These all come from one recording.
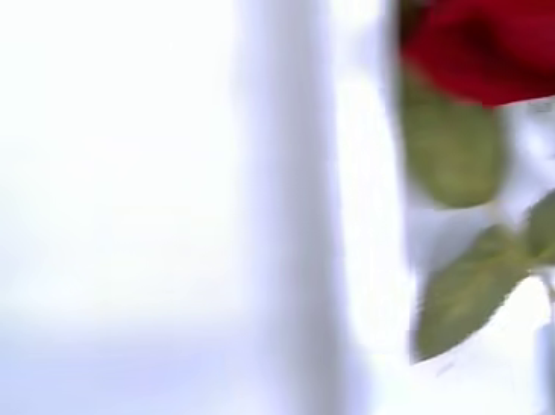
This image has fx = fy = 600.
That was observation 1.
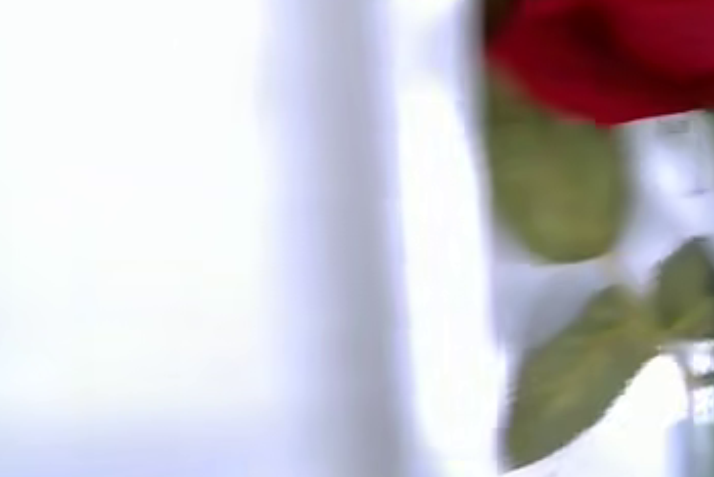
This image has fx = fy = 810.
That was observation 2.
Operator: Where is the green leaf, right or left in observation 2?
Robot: right
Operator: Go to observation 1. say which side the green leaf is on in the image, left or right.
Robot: right
